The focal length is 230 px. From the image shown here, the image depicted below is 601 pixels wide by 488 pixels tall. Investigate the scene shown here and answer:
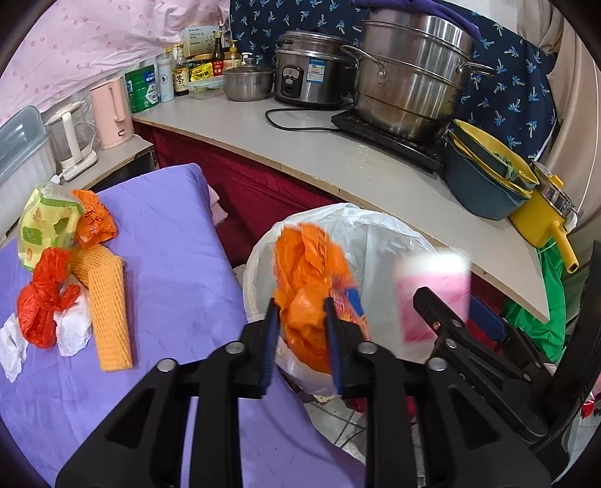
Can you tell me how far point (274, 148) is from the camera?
0.421 meters

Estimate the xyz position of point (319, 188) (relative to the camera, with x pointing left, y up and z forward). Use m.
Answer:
(-0.030, 0.091, 0.373)

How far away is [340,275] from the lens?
15.1 centimetres

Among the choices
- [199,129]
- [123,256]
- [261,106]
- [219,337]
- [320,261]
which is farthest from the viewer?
[261,106]

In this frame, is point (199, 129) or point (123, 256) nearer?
point (123, 256)

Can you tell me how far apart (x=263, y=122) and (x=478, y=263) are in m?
0.559

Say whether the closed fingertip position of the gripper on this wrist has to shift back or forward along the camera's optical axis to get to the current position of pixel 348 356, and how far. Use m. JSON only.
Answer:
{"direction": "back", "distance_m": 0.054}

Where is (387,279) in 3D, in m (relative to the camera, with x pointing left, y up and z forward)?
(-0.140, -0.058, 0.353)

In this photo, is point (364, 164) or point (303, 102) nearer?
point (364, 164)

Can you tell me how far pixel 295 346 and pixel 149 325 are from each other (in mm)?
200

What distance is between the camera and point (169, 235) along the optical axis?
11.80 inches

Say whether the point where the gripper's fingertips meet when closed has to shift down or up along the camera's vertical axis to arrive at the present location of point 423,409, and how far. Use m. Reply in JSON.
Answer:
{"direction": "down", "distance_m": 0.019}

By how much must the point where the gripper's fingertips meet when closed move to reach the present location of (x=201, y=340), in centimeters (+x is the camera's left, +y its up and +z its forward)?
(10.6, -6.9, 8.5)

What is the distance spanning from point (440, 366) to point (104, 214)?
0.429m

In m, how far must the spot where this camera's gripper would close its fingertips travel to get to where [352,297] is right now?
0.040

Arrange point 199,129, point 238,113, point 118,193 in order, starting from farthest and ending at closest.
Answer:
1. point 238,113
2. point 199,129
3. point 118,193

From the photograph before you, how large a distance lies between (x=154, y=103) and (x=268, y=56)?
569mm

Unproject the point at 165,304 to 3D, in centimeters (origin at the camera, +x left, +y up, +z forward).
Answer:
(16.1, -7.2, 23.2)

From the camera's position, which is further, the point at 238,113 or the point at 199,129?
the point at 238,113

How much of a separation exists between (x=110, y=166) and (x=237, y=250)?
0.528 m

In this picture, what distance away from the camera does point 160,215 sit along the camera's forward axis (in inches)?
12.72

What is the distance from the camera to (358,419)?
0.708m

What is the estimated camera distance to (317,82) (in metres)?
0.555

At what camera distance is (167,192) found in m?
0.358

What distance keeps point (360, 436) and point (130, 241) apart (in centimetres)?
98.5

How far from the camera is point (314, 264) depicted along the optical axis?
0.141m

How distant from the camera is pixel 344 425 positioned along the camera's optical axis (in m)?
0.689
